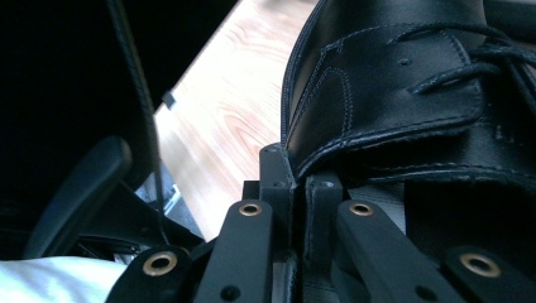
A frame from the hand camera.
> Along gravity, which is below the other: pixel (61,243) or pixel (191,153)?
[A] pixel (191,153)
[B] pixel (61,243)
A
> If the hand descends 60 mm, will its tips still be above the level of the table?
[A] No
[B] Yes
B
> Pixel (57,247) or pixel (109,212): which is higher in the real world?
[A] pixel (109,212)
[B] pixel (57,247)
B
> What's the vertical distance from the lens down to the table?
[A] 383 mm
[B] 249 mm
B
